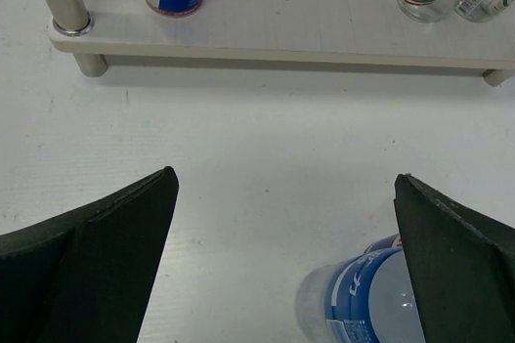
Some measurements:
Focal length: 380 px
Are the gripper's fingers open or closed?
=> The gripper's fingers are open, with a wide gap between them.
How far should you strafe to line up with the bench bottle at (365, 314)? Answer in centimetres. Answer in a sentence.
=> The sideways correction needed to align the end effector with the bench bottle at (365, 314) is 4.0 cm right.
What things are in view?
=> Gripper fingers, a blue and white container, a raised shelf, small glass containers, a blue-based item, a white surface.
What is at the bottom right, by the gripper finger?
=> It is a round container with a blue and white label or lid.
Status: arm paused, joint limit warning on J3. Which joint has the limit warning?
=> The limit warning is on joint J3.
